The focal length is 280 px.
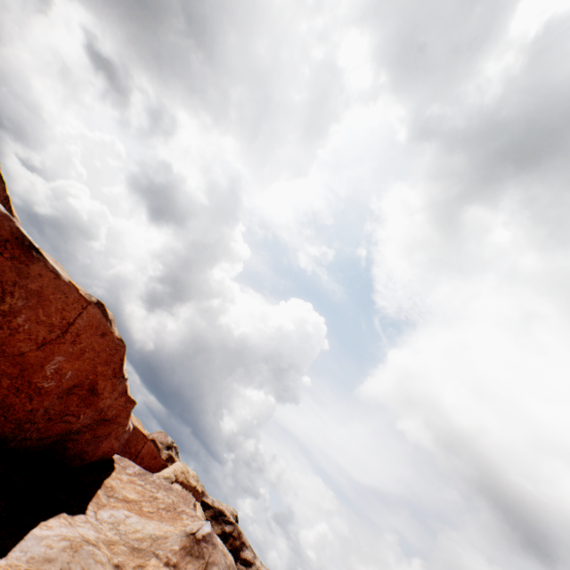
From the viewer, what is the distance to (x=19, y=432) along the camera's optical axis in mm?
16797

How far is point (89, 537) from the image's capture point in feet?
48.2

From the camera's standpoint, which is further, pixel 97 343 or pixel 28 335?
pixel 97 343

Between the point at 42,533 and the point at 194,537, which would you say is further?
the point at 194,537

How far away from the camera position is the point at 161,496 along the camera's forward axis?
24906 millimetres

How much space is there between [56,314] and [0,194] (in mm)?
47950

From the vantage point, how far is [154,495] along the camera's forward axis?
2459 centimetres

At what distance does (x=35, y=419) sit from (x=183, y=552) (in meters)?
12.1

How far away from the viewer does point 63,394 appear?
57.4ft

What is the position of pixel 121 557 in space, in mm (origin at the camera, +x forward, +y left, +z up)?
(15820, 9072, -15103)

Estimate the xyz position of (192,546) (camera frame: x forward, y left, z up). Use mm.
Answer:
(17812, 5761, -16337)

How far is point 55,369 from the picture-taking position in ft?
50.4

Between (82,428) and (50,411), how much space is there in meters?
5.66

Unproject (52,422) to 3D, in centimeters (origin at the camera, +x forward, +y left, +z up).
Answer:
(1852, 1507, -894)

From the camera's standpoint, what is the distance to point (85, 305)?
49.0ft

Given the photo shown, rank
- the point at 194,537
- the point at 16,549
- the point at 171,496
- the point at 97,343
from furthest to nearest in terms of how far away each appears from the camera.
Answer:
the point at 171,496 > the point at 194,537 > the point at 97,343 > the point at 16,549

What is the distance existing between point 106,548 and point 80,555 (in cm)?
393

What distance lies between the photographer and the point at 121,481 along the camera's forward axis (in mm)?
24562

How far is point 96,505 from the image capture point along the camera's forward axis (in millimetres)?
19875

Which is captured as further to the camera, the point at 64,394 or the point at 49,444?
the point at 49,444

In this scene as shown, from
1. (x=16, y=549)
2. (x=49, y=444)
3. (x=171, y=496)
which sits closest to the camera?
(x=16, y=549)

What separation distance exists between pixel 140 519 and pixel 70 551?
9619 mm

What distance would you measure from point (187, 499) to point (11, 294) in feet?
79.0
